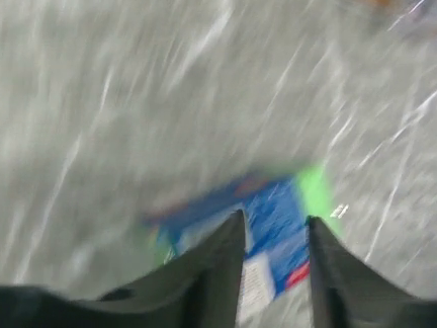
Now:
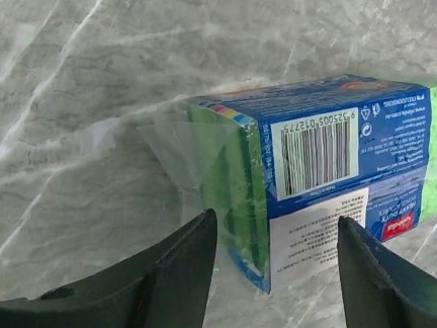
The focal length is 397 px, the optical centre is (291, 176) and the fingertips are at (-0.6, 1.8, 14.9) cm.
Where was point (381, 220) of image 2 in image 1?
[283, 274]
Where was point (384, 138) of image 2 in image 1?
[269, 219]
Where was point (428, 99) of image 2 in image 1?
[295, 183]
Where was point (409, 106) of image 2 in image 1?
[281, 193]
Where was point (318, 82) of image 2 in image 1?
[223, 187]
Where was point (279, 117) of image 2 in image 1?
[189, 222]
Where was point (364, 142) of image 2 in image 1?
[252, 227]
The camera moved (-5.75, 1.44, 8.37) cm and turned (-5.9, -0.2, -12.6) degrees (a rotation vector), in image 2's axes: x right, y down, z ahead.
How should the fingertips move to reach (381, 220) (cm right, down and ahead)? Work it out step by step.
Match in image 1: (283, 274)
Lens distortion: small
With the camera's turn undone = (283, 274) rotated by (5.9, 0.2, 12.6) degrees = (268, 228)
Disparity in x = 268 - 381 = -113 px
Pixels from centre = 268 - 291 = -23 px
Depth = (focal length * move right - pixels from centre * move ahead) / disparity = (397 * (-5.75) - (-23) * 8.37) / (-113) = (-2282.75 - (-192.51)) / (-113) = -2090.24 / (-113) = 18.5 cm
Right of the camera = (x - centre x) * depth / focal length = (381 - 291) * 18.5 / 397 = 4.2 cm
Down from the camera = (y - centre y) * depth / focal length = (220 - 176) * 18.5 / 397 = 2.1 cm
Offset = (right, down, depth) - fingertips = (4.2, 2.1, 18.5) - (-0.6, 1.8, 14.9) = (4.8, 0.3, 3.6) cm
Is that point where the fingertips would close? no
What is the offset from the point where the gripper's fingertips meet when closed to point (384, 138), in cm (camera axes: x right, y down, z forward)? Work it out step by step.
Match in image 1: (269, 219)
Lens distortion: small
With the camera's turn undone = (269, 219) rotated by (5.9, 0.2, 12.6) degrees = (266, 173)
Disparity in x = 266 - 384 = -118 px
Pixels from centre = 266 - 291 = -25 px
Depth = (focal length * move right - pixels from centre * move ahead) / disparity = (397 * (-5.75) - (-25) * 8.37) / (-118) = (-2282.75 - (-209.25)) / (-118) = -2073.5 / (-118) = 17.6 cm
Right of the camera = (x - centre x) * depth / focal length = (384 - 291) * 17.6 / 397 = 4.1 cm
Down from the camera = (y - centre y) * depth / focal length = (138 - 176) * 17.6 / 397 = -1.7 cm
Offset = (right, down, depth) - fingertips = (4.1, -1.7, 17.6) - (-0.6, 1.8, 14.9) = (4.7, -3.5, 2.7) cm
Is that point where the fingertips would close? no
